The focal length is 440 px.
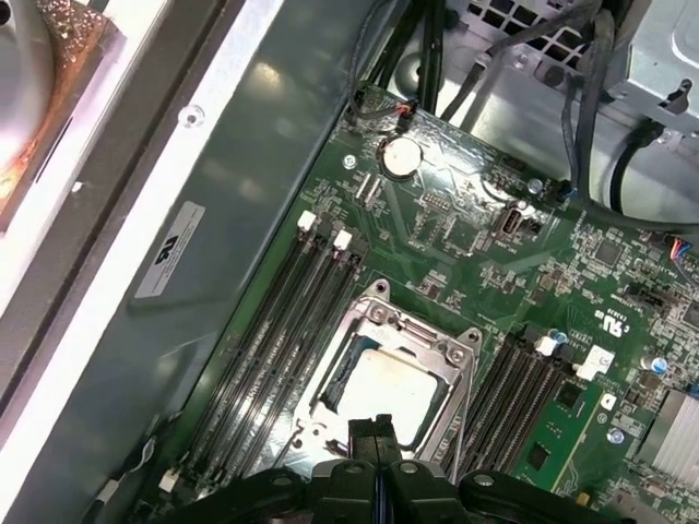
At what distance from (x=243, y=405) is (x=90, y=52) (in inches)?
8.66

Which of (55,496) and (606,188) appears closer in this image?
(55,496)

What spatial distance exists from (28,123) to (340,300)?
203mm

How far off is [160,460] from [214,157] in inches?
7.25

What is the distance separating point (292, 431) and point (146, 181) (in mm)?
180

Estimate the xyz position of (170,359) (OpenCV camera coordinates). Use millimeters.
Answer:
(-72, 38, 177)

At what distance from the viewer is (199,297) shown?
0.169 meters

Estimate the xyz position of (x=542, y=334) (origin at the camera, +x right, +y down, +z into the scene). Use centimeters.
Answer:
(9.9, 3.4, 21.9)

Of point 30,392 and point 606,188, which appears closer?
point 30,392

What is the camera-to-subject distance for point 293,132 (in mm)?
177

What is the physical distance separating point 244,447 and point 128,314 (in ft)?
0.458

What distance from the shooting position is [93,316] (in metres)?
0.082

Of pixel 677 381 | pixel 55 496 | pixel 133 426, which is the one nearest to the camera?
pixel 55 496

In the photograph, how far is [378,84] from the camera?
25.0cm

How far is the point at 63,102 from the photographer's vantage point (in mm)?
251

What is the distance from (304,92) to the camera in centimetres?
16.5

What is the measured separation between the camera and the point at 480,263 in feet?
0.762

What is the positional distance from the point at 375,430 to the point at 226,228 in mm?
88

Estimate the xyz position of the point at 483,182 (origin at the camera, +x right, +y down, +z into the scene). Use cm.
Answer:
(7.3, -4.5, 23.3)

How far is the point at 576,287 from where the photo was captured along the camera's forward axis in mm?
232

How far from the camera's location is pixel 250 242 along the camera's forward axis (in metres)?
0.203

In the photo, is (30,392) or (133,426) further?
(133,426)

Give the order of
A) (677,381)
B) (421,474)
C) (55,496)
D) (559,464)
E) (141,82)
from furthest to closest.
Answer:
1. (677,381)
2. (559,464)
3. (55,496)
4. (421,474)
5. (141,82)
